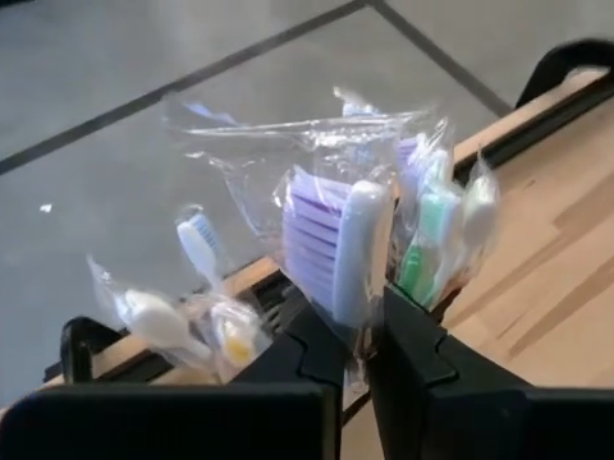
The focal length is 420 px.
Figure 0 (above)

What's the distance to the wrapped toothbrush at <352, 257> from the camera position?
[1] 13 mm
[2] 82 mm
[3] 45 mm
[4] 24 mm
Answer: 2
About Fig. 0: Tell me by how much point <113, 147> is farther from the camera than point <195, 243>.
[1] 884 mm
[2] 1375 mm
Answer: 2
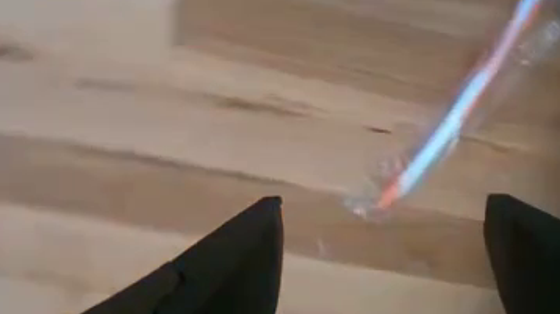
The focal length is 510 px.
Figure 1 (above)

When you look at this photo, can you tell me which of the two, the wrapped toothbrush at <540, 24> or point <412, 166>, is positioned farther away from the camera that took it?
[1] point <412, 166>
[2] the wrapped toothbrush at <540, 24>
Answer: 1
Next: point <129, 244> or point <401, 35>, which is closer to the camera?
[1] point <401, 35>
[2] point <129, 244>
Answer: 1
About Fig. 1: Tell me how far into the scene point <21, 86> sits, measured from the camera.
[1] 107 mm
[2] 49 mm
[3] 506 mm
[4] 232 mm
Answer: 4
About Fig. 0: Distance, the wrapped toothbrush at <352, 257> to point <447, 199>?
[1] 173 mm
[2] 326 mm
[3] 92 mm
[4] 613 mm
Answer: 3
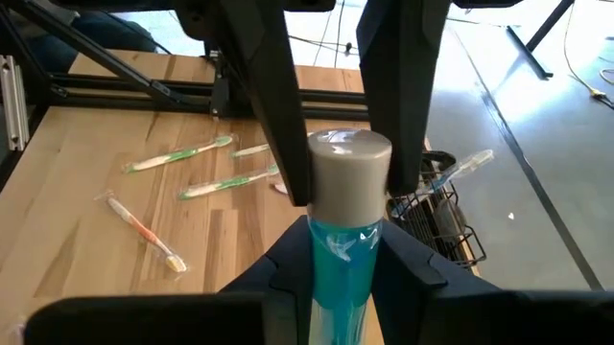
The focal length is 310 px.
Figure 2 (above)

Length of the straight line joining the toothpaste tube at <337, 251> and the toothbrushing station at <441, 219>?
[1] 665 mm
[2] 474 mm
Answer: 2
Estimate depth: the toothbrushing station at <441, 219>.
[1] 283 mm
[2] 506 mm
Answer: 2
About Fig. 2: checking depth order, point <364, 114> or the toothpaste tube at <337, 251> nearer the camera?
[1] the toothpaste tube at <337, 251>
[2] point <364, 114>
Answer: 1
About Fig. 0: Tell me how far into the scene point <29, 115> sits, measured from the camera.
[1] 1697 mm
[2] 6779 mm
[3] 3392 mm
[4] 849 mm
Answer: 1
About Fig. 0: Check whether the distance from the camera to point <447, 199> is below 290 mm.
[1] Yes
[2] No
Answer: 1
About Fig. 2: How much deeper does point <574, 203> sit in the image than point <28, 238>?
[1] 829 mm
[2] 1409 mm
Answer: 2
